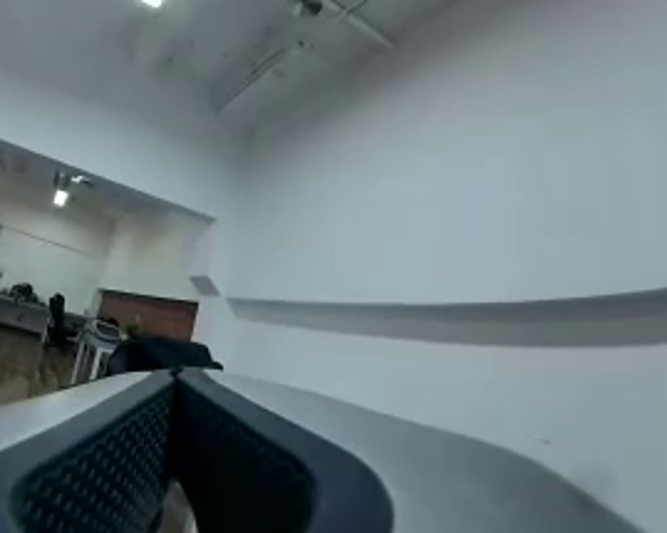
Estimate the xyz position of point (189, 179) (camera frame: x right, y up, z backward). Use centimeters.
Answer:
(-120.2, 73.4, -299.1)

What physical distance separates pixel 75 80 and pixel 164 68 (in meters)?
0.858

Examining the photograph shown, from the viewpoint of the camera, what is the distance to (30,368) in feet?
12.159

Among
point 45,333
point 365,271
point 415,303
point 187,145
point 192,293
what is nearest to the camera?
point 415,303

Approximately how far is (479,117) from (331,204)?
1.017 m

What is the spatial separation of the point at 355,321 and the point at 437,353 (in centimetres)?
54.6

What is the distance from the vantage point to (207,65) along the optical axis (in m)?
2.831

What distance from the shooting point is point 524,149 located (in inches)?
62.26

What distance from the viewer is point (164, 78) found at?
9.260ft

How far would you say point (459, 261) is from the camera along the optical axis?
1.725 meters

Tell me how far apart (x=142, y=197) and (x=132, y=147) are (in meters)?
0.441

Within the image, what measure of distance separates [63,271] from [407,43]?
5001 mm

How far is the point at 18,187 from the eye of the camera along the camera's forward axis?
153.05 inches

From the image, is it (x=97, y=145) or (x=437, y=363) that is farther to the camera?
(x=97, y=145)

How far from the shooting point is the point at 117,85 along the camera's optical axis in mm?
2511

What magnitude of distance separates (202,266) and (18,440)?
3.310 meters

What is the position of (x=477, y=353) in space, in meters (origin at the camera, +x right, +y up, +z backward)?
(0.628, -0.377, -1.731)

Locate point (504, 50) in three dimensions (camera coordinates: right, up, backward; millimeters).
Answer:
(889, 961, -1684)

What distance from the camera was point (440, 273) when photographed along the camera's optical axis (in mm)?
1784

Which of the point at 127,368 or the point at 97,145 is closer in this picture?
the point at 127,368

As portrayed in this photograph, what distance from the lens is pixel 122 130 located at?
2.558m

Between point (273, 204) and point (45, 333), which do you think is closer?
point (273, 204)

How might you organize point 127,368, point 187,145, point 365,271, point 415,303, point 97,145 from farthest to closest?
1. point 187,145
2. point 97,145
3. point 365,271
4. point 415,303
5. point 127,368
